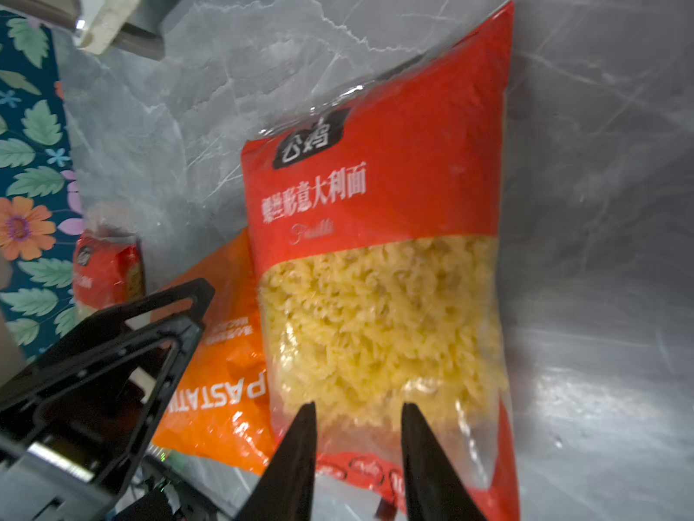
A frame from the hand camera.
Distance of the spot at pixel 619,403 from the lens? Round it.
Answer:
~12 cm
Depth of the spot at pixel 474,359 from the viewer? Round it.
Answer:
~11 cm
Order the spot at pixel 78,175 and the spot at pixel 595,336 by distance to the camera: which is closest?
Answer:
the spot at pixel 595,336
